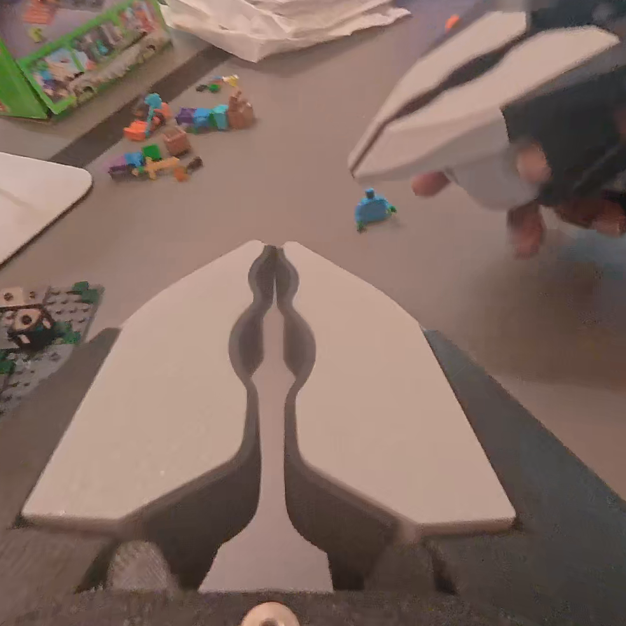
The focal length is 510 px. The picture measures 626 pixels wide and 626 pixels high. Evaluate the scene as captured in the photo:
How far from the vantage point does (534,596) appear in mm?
60

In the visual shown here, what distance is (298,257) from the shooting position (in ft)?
0.384

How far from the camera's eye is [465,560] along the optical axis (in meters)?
0.063

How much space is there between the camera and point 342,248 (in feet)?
0.979

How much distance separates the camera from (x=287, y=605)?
0.174ft

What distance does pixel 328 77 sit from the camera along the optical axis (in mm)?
448

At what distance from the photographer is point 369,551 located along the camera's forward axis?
0.071 metres

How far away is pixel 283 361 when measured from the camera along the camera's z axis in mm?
250
